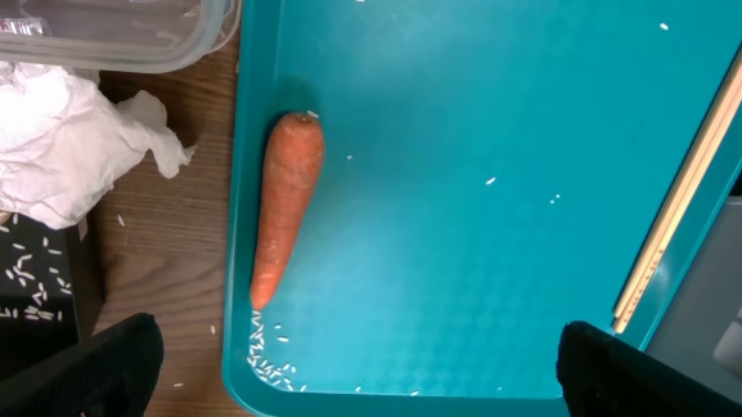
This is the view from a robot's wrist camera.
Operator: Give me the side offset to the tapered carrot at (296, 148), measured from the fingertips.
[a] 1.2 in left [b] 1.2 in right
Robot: [a] 1.2 in left
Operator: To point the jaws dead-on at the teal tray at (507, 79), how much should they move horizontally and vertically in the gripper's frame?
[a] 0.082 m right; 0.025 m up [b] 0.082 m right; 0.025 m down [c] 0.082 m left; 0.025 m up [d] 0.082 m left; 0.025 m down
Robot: [a] 0.082 m right; 0.025 m up
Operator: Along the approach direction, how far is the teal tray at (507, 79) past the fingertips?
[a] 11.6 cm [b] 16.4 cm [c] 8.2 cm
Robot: [b] 16.4 cm
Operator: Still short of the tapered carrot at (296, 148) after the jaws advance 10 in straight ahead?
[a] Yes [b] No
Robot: [b] No
